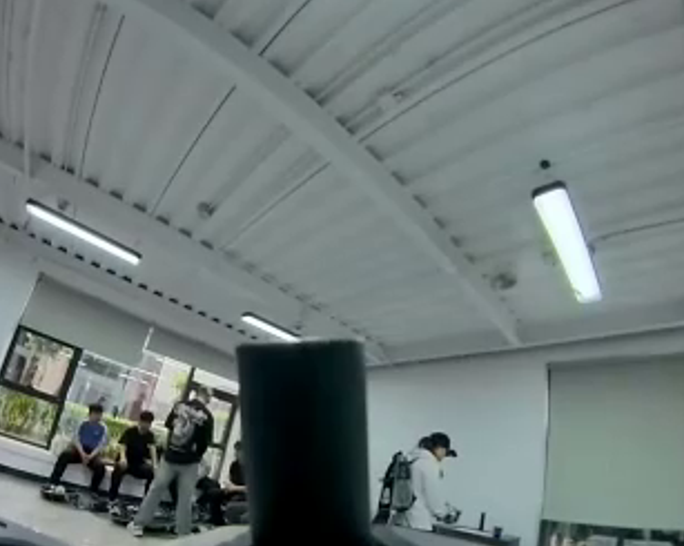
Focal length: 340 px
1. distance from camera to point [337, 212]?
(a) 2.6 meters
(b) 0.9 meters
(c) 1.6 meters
a
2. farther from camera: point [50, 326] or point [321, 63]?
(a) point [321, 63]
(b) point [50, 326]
b
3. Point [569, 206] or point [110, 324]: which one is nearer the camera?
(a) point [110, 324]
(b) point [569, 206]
b
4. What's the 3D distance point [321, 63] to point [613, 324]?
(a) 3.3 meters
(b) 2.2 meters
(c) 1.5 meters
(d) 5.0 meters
a
